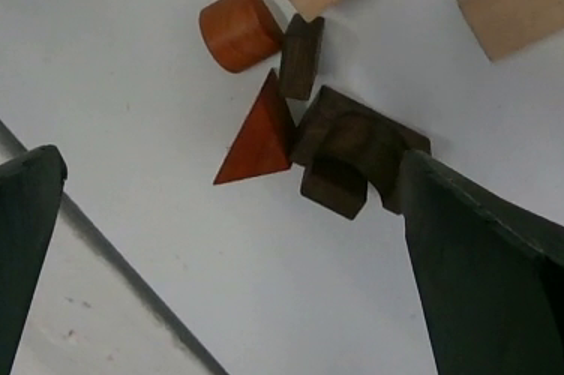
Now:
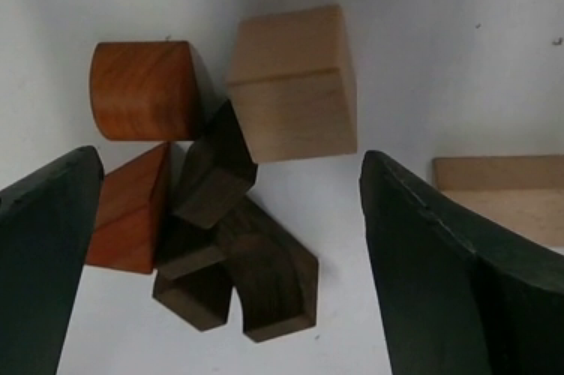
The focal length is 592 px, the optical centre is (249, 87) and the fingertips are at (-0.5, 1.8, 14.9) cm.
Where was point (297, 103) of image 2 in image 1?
out of view
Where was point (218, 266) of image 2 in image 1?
[339, 158]
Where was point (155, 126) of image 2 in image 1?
[251, 44]
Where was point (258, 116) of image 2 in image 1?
out of view
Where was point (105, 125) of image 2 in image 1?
[222, 58]
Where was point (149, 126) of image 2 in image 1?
[247, 46]
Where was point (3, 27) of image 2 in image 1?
[145, 29]
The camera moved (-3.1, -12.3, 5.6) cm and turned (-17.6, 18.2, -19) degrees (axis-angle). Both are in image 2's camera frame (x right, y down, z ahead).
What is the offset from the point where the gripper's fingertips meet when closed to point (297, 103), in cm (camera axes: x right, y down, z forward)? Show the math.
Same point in image 1: out of view, so can't triangulate
Estimated depth ≈ 14.9 cm
Right of the camera = (x − centre x) × depth / focal length = (297 − 249) × 14.9 / 592 = 1.2 cm
Down from the camera = (y − centre y) × depth / focal length = (103 − 87) × 14.9 / 592 = 0.4 cm
Offset = (right, down, depth) − fingertips = (1.2, 0.4, 14.9) − (-0.5, 1.8, 14.9) = (1.7, -1.4, 0.0) cm
If I closed now, would that point be between the fingertips? maybe
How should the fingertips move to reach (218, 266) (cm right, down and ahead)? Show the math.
Same point in image 1: (339, 158)
Lens distortion: small
Without the rotation = (339, 158) rotated by (17.6, -18.2, 19) degrees = (154, -30)
Shift in y = -30 − 266 = -296 px
Pixels from centre = -30 − 87 = -117 px
Depth = (focal length × move down − pixels from centre × move ahead) / shift = (592 × (-12.3) − (-117) × 5.6) / (-296) = (-7281.6 − (-655.2)) / (-296) = -6626.4 / (-296) = 22.4 cm
Right of the camera = (x − centre x) × depth / focal length = (218 − 249) × 22.4 / 592 = -1.2 cm
Down from the camera = (y − centre y) × depth / focal length = (266 − 87) × 22.4 / 592 = 6.8 cm
Offset = (right, down, depth) − fingertips = (-1.2, 6.8, 22.4) − (-0.5, 1.8, 14.9) = (-0.7, 5.0, 7.5) cm
If I closed now, would that point be between the fingertips? no
